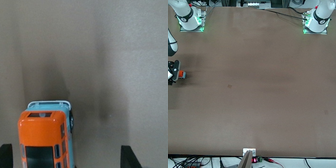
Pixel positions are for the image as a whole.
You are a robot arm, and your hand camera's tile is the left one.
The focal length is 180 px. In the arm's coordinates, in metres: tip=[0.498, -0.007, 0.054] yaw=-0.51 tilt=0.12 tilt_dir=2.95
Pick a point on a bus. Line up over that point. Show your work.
Bus: pixel (46, 153)
Where the gripper would land: (71, 140)
Gap right in the picture ≈ -0.020 m
Gap up in the picture ≈ -0.002 m
Picture right, in the arm's axes = (cos(yaw), sin(yaw)) = (cos(-0.51), sin(-0.51)) = (0.873, -0.488)
Picture up, in the arm's axes = (-sin(yaw), cos(yaw)) = (0.488, 0.873)
Move = gap right × picture right + gap up × picture up = -0.020 × (0.873, -0.488) + (-0.002) × (0.488, 0.873) = (-0.018, 0.008) m
Target = tip + move = (0.498, -0.007) + (-0.018, 0.008) = (0.480, 0.001) m
Length of the move = √((-0.018)² + 0.008²) = 0.01970 m
Already lined up (within 0.02 m)? 0.01970 < 0.02, so yes
